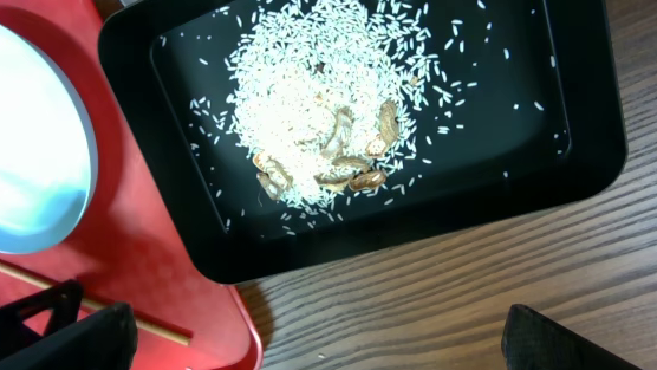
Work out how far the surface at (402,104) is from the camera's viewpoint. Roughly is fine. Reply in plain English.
Its depth is about 248 millimetres.
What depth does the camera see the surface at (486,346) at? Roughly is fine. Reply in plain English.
I'd estimate 297 millimetres.
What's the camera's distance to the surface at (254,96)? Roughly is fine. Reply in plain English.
Roughly 260 millimetres.
